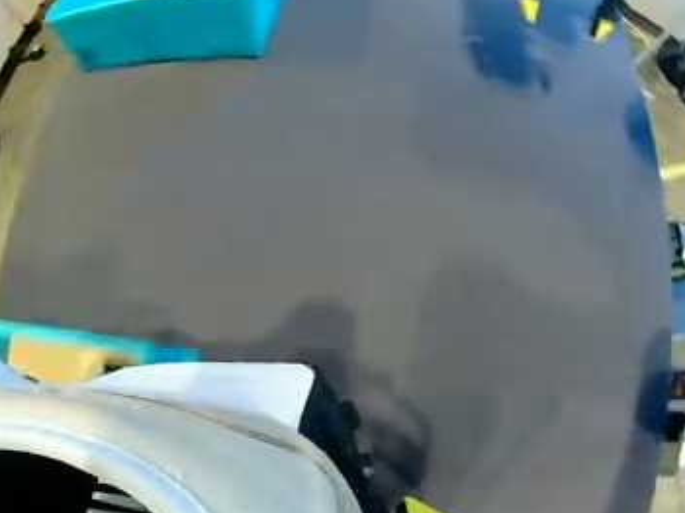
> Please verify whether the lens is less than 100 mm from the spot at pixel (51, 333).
No.
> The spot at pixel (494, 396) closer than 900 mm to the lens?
Yes.
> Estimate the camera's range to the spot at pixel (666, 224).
Roughly 514 mm.
